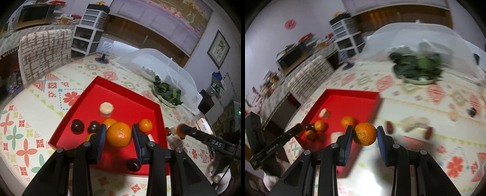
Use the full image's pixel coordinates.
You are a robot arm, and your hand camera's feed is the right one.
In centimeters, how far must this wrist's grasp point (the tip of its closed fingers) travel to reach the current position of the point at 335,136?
10.6

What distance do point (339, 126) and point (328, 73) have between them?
63.1 centimetres

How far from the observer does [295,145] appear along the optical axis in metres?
0.259

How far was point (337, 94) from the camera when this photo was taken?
0.348m

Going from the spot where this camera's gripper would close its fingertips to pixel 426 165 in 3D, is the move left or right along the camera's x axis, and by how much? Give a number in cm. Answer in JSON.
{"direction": "right", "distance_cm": 4.8}

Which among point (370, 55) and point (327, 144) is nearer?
point (327, 144)

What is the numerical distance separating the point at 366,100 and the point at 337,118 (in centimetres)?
11.0

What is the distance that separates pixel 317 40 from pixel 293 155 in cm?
183.5

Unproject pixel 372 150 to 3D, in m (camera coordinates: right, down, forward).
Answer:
(0.020, 0.103, 0.187)

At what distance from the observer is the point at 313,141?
24.4 centimetres

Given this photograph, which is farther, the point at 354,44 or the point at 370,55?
the point at 354,44

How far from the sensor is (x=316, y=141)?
0.797ft

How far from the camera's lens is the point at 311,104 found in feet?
1.296

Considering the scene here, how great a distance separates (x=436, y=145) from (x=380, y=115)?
0.168 meters

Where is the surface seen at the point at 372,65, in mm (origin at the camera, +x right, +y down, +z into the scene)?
(40, -202, 452)

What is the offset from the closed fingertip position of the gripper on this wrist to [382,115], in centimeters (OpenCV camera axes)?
(4.7, -0.6, 11.0)

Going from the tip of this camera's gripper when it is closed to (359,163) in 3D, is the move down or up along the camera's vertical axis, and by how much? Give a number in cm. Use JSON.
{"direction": "down", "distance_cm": 9.4}

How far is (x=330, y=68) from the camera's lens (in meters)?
0.740

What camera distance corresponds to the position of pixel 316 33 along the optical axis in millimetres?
1267

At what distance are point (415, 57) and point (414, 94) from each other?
0.141 meters

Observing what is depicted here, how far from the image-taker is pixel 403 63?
0.967 feet

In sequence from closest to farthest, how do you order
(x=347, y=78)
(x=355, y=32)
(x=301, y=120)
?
(x=301, y=120)
(x=347, y=78)
(x=355, y=32)

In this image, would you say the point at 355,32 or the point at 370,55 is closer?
the point at 370,55

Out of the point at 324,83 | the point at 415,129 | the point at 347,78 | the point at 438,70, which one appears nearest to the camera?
the point at 415,129

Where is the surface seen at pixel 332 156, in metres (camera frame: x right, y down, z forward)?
(-0.025, 0.042, 0.063)

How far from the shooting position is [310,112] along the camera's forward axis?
307 mm

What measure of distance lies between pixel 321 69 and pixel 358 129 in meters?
0.735
